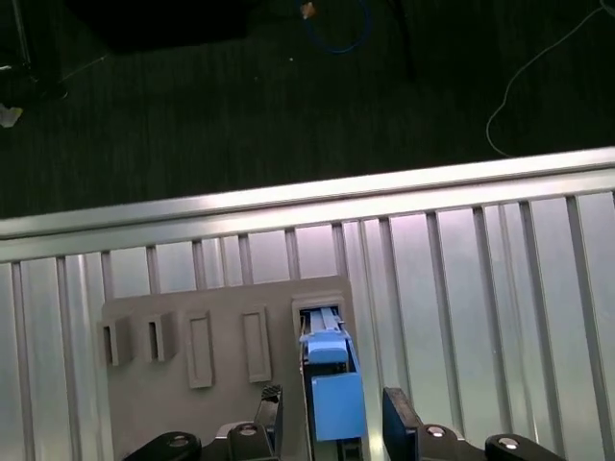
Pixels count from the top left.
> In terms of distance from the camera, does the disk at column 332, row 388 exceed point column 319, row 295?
Nope
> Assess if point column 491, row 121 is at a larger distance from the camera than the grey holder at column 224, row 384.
Yep
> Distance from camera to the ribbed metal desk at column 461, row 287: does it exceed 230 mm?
Yep
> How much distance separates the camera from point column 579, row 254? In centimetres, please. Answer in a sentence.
Along the camera's viewing axis, point column 579, row 254 is 31.5 cm out.
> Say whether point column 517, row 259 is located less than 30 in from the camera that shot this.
Yep
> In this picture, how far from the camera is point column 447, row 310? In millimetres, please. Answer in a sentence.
Point column 447, row 310 sits 316 mm from the camera.
